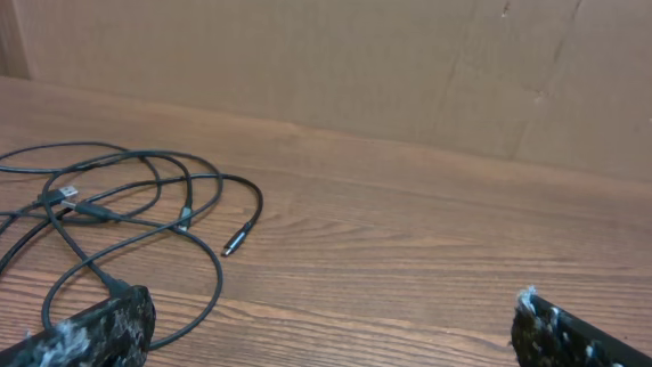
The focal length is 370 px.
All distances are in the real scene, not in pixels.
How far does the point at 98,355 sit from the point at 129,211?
1.088 ft

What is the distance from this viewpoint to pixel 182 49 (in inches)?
22.75

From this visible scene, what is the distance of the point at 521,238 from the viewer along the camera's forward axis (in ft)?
1.403

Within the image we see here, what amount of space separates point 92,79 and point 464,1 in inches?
23.44

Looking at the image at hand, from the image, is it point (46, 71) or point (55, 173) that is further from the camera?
point (46, 71)

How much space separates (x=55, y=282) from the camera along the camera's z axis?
291 mm

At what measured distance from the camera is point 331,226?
0.398 m

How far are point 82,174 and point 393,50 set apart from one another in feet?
1.449

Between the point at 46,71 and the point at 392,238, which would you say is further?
the point at 46,71

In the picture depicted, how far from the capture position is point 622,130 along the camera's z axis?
59.0 cm

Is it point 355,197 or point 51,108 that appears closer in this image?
point 355,197

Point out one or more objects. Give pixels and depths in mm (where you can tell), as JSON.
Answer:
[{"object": "cardboard wall", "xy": [430, 65], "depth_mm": 562}, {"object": "cables", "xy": [87, 210]}]

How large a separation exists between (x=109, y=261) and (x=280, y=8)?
40.9cm

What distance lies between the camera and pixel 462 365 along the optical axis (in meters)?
0.275

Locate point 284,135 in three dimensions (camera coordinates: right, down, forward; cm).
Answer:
(-6.4, -7.5, 57.9)

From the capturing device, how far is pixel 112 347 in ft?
0.263

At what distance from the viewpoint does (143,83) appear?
2.000 feet

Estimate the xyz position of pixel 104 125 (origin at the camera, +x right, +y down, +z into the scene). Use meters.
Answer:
(-0.307, -0.080, 0.519)
